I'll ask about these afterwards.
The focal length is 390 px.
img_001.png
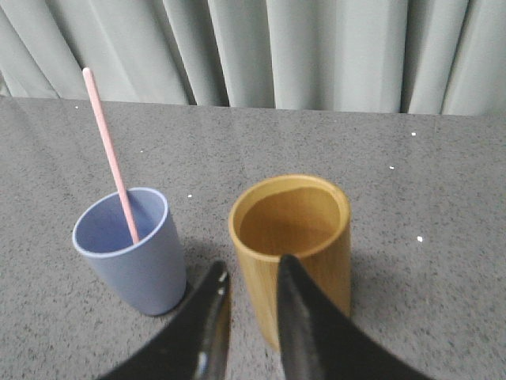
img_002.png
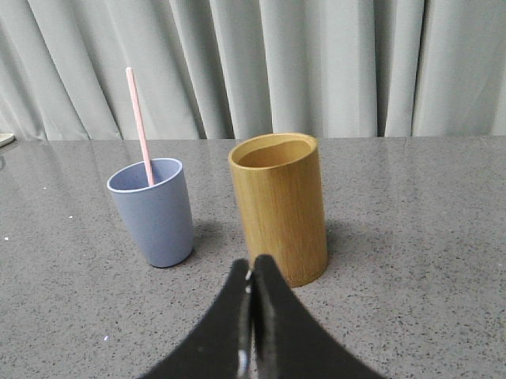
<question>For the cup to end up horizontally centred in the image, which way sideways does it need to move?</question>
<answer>Right</answer>
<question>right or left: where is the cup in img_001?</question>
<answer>Left</answer>
